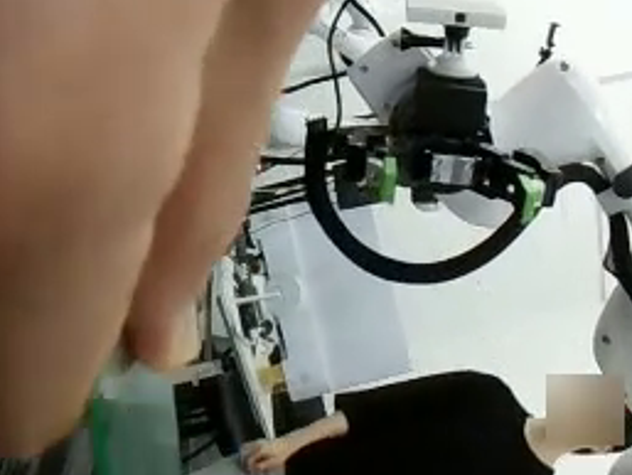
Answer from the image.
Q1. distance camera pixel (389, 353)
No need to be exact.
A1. 2.6 m

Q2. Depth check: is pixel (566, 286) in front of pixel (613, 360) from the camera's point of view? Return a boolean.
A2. false

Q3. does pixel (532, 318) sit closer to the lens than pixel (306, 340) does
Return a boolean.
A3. false

